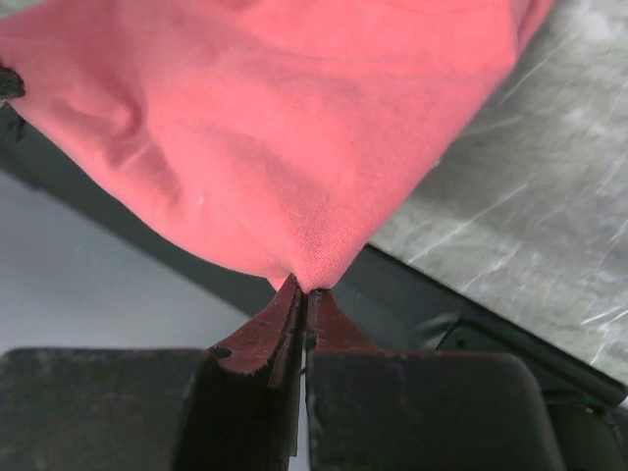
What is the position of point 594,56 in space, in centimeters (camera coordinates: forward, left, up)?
(20.1, -14.4, 9.4)

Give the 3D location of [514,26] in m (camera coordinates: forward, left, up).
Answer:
(0.177, -0.090, 0.096)

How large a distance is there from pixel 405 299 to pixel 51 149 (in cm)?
34.4

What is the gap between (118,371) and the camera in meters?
0.033

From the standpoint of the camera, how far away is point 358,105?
177 millimetres

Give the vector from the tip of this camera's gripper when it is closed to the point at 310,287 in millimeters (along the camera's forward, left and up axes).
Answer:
(-26, -2, 1)

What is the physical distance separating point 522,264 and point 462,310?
0.053m

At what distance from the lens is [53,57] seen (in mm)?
206

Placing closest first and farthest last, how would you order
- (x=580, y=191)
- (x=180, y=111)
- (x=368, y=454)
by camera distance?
1. (x=368, y=454)
2. (x=180, y=111)
3. (x=580, y=191)

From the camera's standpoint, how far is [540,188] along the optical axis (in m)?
0.232

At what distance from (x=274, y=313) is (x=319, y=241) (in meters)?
0.043

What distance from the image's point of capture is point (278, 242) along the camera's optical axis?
0.142 meters

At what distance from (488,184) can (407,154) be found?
4.02 inches

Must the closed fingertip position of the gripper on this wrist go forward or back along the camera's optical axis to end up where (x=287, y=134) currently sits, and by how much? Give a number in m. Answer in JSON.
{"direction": "forward", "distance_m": 0.026}

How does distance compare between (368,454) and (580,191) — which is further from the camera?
(580,191)

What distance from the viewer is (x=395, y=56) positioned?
188mm

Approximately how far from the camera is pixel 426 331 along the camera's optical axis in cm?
29.1

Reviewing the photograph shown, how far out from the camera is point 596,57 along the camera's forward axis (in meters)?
0.201

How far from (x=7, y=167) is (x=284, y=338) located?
17.17 inches

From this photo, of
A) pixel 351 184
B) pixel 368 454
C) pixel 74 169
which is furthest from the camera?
pixel 74 169

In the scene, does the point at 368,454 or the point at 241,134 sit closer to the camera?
the point at 368,454

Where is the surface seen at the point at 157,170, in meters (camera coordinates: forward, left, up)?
(0.187, 0.080, 0.031)

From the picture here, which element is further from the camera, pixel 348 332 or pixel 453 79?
pixel 453 79

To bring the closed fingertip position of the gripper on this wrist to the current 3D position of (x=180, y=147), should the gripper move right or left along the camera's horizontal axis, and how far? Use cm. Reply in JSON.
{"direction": "left", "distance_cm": 6.5}

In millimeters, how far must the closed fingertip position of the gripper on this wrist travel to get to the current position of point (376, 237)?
139

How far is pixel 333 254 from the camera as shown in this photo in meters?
0.137

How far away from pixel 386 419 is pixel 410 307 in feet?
0.882
